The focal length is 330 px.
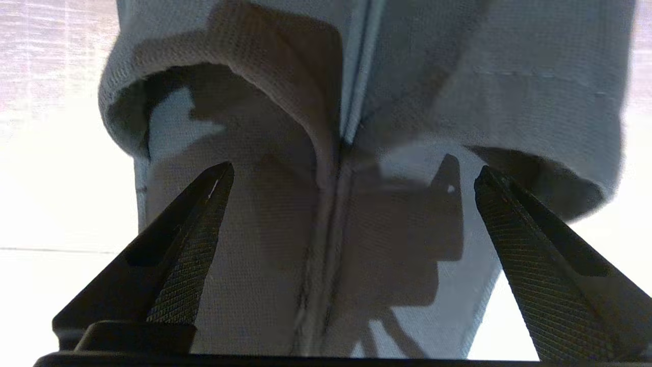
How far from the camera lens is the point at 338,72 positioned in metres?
0.137

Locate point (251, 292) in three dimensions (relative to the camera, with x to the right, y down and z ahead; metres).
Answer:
(-0.037, 0.050, 0.156)

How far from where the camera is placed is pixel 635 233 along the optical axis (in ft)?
0.555

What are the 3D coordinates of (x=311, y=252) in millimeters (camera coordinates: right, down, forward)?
(-8, 31, 157)

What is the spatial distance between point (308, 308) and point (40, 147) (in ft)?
0.489

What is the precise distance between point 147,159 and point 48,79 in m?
0.061

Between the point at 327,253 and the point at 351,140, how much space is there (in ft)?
0.176

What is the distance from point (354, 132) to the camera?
14.9cm

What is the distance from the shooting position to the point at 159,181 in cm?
15.2

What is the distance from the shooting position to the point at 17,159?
155mm

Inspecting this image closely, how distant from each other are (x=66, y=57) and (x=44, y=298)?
0.117 metres

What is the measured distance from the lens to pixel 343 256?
0.514 feet

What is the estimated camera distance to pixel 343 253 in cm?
15.6

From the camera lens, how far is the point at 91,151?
6.14 inches

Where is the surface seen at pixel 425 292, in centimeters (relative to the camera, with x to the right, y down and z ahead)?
(4.7, 5.1, 16.0)

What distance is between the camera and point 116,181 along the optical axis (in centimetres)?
15.8

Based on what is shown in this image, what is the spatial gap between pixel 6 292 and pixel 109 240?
0.186 ft

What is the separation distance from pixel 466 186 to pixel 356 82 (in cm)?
6.9
